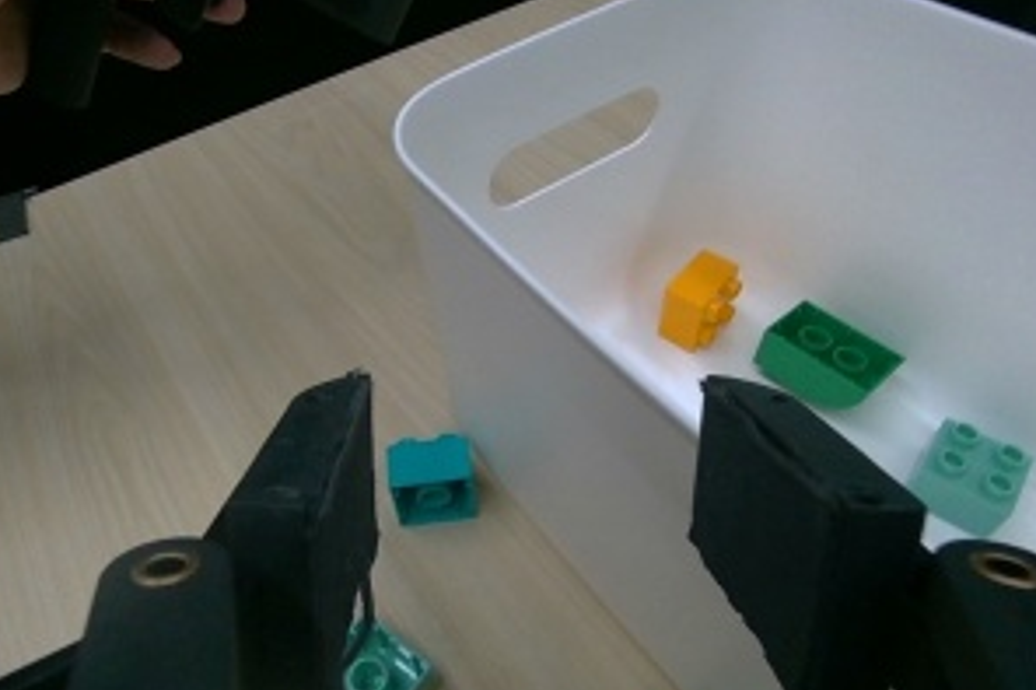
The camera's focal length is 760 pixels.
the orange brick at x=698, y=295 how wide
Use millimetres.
34

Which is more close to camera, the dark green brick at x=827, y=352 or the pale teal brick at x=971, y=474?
pale teal brick

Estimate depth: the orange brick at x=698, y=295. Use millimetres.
324

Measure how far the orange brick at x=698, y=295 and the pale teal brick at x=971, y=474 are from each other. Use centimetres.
12.1

